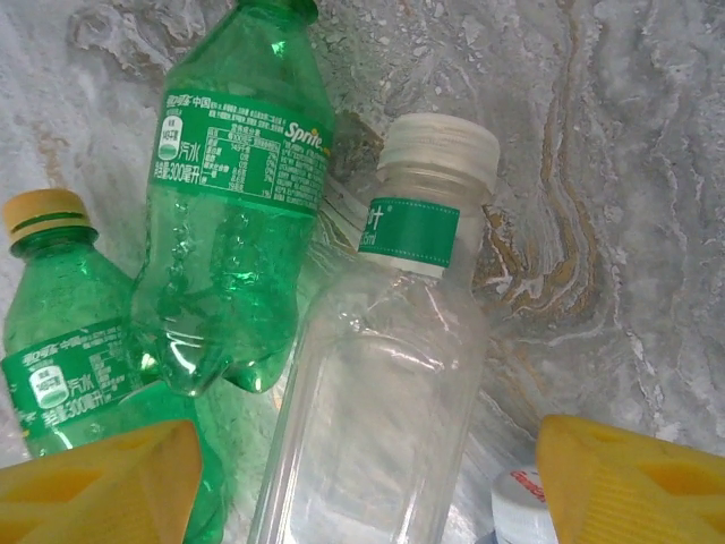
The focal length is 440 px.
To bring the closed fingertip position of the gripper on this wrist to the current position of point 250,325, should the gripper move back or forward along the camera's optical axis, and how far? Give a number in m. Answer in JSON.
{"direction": "forward", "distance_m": 0.056}

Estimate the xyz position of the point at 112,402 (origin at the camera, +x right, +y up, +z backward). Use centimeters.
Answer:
(-9.1, -4.7, -15.8)

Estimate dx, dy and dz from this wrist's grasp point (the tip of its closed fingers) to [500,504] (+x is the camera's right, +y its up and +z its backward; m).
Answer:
(0.041, -0.037, -0.043)

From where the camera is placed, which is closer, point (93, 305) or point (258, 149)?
point (258, 149)

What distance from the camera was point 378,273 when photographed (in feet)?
0.462

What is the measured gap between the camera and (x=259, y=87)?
0.453 ft

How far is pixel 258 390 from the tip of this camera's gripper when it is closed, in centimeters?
7.9

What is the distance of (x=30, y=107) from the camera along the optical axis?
234 mm

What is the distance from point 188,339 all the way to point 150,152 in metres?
0.117

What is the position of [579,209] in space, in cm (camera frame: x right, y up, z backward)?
(7.9, 2.3, -16.2)

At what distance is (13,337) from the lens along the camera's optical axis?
0.160 metres

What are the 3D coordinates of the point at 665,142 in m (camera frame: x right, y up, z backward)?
(0.106, 0.046, -0.154)

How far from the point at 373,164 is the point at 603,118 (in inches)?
3.44

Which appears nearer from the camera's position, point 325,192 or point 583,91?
point 583,91

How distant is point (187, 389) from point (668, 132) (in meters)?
0.189

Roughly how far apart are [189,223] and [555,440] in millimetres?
117

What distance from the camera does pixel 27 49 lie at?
0.765ft

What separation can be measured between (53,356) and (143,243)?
0.242 ft

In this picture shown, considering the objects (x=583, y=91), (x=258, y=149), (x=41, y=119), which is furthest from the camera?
(x=41, y=119)

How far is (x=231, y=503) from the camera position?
20.4cm

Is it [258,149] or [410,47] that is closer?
[258,149]

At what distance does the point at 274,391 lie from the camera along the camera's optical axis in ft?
0.644

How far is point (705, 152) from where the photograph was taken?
0.151 metres

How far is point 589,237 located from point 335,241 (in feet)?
0.323

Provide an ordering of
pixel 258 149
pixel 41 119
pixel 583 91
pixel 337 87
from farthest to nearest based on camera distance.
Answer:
pixel 41 119 → pixel 337 87 → pixel 583 91 → pixel 258 149

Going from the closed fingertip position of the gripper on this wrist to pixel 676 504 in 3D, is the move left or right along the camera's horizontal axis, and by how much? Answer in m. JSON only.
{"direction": "right", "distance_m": 0.041}

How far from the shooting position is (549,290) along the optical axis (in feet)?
0.543
